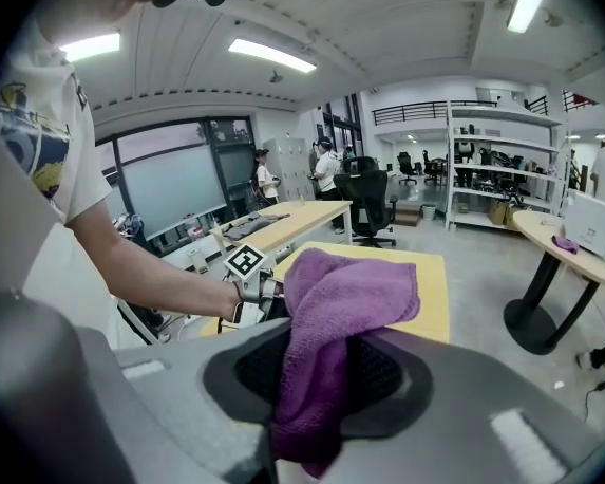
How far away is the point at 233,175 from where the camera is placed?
3023 millimetres

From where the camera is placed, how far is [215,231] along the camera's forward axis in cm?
133.9

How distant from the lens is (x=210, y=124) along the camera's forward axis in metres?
2.46

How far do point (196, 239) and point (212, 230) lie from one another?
148.9 cm

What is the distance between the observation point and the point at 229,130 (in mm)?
2746

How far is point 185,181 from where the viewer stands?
94.94 inches

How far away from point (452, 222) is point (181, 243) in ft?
14.62

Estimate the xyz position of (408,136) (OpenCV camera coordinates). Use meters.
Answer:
(3.877, -4.045, 4.696)

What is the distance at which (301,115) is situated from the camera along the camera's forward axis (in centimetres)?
357.4

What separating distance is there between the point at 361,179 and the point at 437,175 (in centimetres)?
485.0

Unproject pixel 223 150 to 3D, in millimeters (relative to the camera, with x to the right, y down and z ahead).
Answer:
(-1556, -1754, 2765)

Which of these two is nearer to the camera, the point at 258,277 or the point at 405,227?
the point at 258,277

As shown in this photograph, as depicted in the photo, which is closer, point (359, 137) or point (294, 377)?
point (294, 377)

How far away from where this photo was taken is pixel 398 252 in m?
0.54

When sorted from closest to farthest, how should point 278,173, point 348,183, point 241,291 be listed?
1. point 241,291
2. point 348,183
3. point 278,173

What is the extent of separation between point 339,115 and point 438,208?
4706mm

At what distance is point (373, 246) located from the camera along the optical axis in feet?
6.50

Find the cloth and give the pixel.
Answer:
(342,304)
